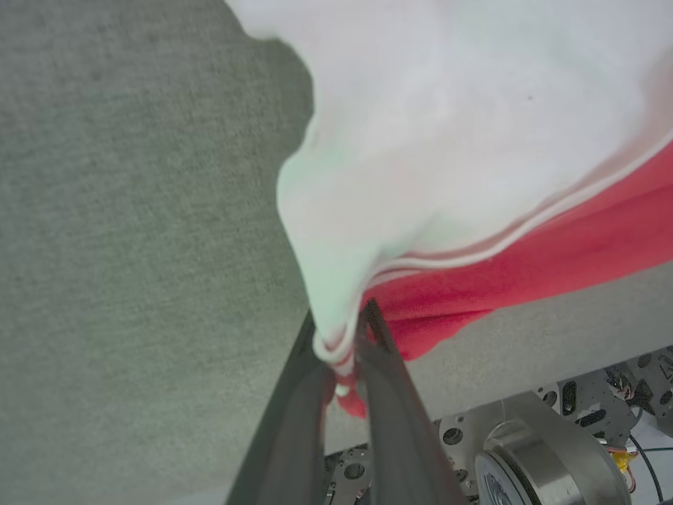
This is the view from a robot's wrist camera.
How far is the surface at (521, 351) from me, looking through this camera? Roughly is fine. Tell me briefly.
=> 161 millimetres, roughly.
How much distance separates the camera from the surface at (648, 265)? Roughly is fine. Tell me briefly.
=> Roughly 148 millimetres from the viewpoint.
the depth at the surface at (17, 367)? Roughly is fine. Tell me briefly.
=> About 122 millimetres.
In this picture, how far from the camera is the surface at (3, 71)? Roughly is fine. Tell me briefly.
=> 90 millimetres or so.
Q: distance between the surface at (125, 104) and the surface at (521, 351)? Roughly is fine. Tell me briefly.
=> I get 185 millimetres.
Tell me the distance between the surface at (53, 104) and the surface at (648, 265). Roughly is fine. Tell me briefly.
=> 234 millimetres or so.
